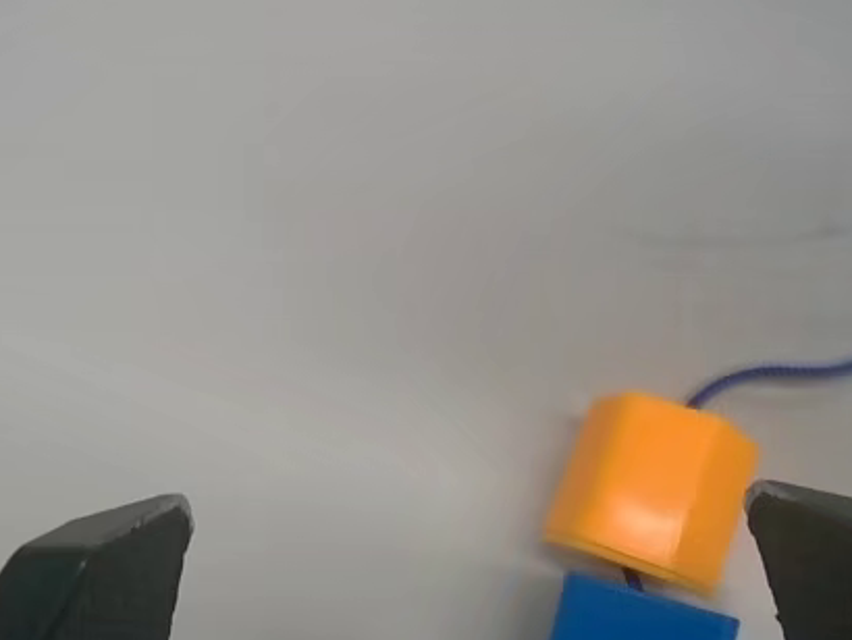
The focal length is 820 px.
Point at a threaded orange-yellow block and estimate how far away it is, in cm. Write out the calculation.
Position in the image: (657, 474)
Edge pixels: (627, 566), (680, 406)
Apparent size = √((680 - 627)² + (566 - 406)²) = 169 px
True size ≈ 3.7 cm
Distance from the camera = focal length × true size / apparent size = 820 × 3.7 / 169 = 18.0 cm
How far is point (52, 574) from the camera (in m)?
0.071
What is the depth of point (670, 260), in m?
0.206
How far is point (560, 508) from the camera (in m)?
0.193
